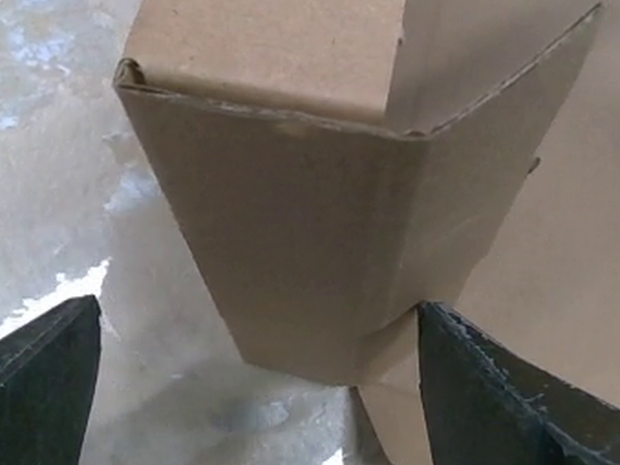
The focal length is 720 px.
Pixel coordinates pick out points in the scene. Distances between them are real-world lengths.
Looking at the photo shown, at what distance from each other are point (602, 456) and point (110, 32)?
183 millimetres

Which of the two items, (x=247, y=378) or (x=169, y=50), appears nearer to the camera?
(x=169, y=50)

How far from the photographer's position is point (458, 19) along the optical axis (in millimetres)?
253

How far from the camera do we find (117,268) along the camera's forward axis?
0.191 m

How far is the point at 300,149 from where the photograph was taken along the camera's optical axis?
0.269 feet

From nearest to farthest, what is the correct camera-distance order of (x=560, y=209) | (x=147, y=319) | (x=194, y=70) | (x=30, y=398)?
(x=194, y=70), (x=30, y=398), (x=147, y=319), (x=560, y=209)

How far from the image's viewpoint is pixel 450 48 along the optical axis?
0.815 feet

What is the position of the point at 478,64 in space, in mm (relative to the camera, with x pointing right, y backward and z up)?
(59, -249, 59)

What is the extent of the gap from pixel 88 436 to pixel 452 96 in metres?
0.156

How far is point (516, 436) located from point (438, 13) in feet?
0.635

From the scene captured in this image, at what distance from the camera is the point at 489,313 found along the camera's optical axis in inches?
8.67

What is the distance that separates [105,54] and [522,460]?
0.168 metres

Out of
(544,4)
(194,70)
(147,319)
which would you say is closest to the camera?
(194,70)

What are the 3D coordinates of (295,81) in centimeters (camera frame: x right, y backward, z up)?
(-0.2, -7.8, 1.7)

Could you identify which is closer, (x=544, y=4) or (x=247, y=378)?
(x=247, y=378)

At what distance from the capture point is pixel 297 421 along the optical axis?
19.3 cm

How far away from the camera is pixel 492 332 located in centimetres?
21.8

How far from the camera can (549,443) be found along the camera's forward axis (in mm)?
81

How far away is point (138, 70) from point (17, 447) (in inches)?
2.37

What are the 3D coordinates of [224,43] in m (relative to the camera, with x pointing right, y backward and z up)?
(-0.010, -0.080, 0.021)

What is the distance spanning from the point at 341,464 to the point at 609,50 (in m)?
0.183

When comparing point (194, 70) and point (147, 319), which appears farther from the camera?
point (147, 319)

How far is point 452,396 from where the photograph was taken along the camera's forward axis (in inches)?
4.81
